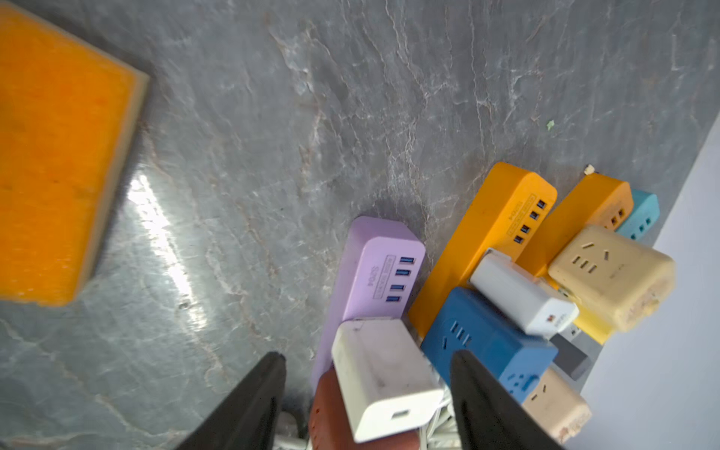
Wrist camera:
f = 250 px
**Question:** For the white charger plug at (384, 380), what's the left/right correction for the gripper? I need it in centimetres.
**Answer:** Right by 1.3 centimetres.

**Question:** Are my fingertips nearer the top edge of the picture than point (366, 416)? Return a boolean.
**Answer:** True.

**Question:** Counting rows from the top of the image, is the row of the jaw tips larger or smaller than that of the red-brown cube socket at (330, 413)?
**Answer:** Smaller.

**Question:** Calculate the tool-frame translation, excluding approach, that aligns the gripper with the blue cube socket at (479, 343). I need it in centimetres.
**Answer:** Right by 8.0 centimetres, then down by 5.8 centimetres.

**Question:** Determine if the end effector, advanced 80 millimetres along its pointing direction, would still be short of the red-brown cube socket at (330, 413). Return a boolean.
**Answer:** False

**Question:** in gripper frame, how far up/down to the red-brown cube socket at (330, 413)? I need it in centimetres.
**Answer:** Down by 9.9 centimetres.

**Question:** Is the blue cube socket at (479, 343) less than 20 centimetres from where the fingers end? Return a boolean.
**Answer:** True

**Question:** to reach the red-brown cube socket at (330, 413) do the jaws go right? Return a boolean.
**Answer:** False

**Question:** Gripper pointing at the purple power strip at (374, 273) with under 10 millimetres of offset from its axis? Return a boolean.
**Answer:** False

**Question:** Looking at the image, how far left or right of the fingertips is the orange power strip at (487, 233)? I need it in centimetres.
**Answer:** Right by 9.6 centimetres.

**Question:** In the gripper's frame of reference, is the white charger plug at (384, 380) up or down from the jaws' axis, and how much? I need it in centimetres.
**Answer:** Down by 5.5 centimetres.

